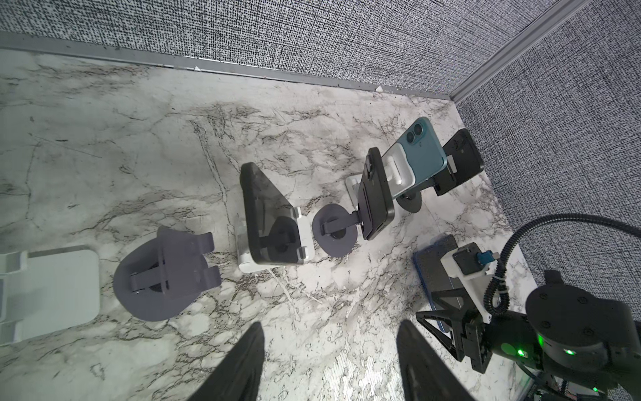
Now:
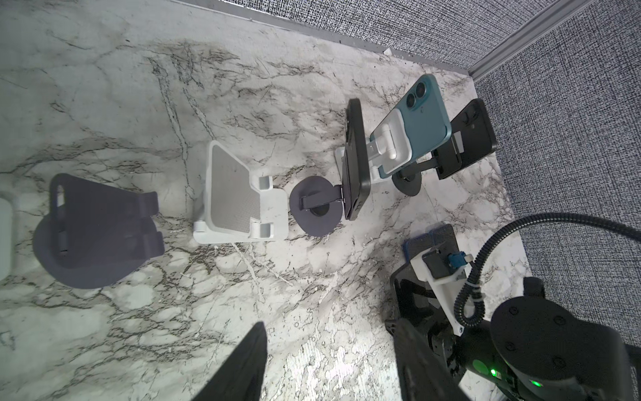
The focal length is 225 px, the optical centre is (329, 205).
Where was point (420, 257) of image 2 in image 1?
moved
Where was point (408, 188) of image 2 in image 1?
[411, 206]
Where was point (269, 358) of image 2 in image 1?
[309, 371]
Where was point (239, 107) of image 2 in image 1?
[264, 152]
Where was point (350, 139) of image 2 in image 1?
[371, 176]
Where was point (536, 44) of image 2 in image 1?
[505, 71]
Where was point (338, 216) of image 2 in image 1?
[353, 237]
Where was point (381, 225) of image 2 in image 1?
[392, 241]
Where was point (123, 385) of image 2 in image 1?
out of view
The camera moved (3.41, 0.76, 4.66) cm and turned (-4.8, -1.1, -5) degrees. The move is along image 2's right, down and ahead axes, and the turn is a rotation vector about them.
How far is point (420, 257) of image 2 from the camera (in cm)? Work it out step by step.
In image 1: it moved, so can't triangulate
Depth by eye ≈ 27.6 cm
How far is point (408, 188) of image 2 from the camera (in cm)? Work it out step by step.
In image 1: (411, 206)
Lens distortion: small
Without the rotation = (411, 206) rotated by (4.8, 1.1, 5) degrees = (417, 194)
Parallax in x = 417 − 408 = 9 px, too small to triangulate
Depth by eye ≈ 43.6 cm
